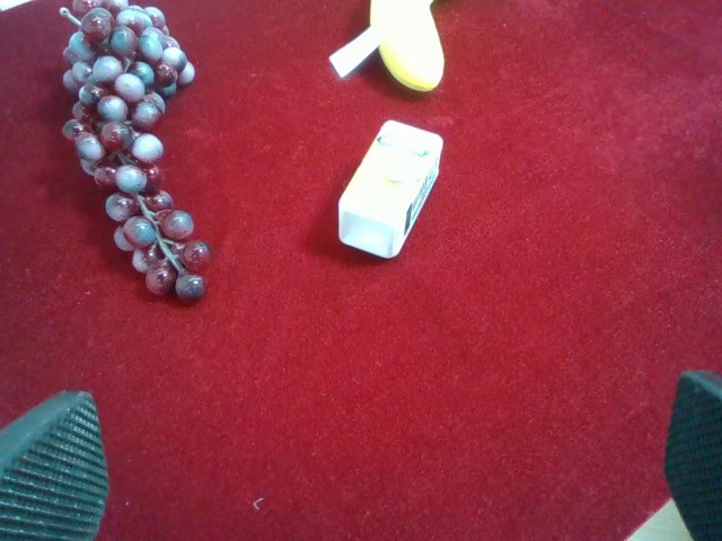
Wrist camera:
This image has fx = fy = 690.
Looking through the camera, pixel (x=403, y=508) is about 13.8 inches away.
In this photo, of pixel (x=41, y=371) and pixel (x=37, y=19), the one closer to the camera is pixel (x=41, y=371).
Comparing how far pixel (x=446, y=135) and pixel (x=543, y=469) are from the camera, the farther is pixel (x=446, y=135).
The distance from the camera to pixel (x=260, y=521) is 13.6 inches.
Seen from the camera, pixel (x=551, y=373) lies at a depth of 15.6 inches.
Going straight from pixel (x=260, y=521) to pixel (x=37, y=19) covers 18.1 inches.
